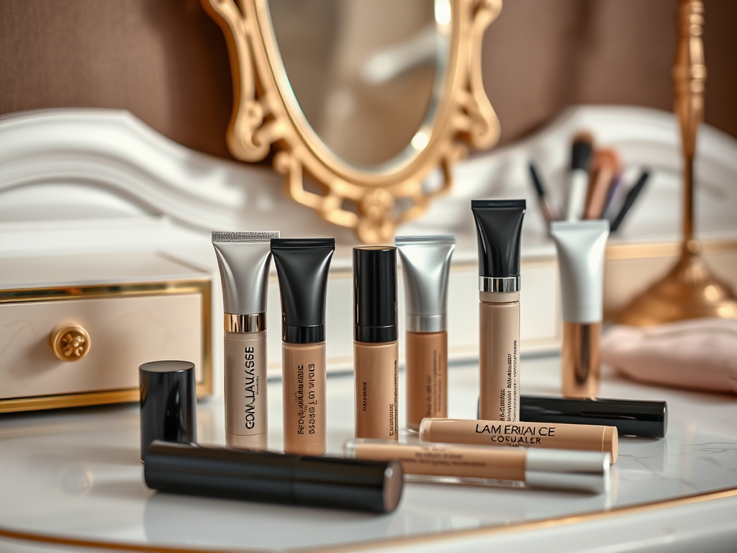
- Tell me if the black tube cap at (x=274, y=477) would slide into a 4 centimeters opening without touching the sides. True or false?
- True.
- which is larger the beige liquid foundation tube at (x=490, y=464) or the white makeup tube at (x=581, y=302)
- The beige liquid foundation tube.
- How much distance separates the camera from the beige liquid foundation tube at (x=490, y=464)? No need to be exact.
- 49 centimeters.
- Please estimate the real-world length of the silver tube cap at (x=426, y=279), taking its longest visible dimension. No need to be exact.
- 5 centimeters.
